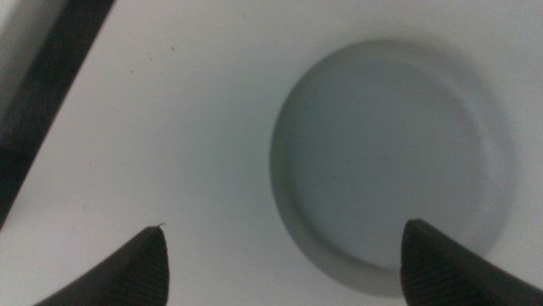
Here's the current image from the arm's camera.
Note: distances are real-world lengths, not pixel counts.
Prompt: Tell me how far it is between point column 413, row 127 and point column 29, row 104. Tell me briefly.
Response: Roughly 275 mm.

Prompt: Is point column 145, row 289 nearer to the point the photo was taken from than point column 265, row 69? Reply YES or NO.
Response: YES

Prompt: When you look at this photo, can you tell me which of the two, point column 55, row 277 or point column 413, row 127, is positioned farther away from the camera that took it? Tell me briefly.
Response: Farther: point column 413, row 127

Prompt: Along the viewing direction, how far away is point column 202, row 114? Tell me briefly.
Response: The depth is 274 mm.

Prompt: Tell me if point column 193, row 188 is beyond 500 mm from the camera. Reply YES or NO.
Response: NO

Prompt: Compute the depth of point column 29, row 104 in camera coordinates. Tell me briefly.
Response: Around 262 mm.

